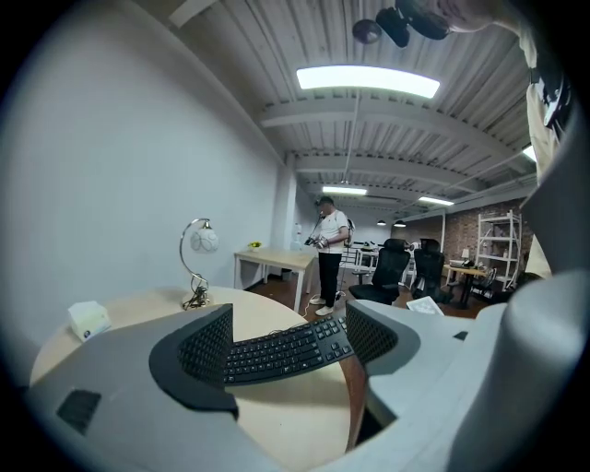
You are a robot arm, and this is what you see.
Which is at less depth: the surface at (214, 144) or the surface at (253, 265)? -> surface at (214, 144)
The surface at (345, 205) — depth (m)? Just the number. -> 5.28
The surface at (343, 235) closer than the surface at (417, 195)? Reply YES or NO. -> YES
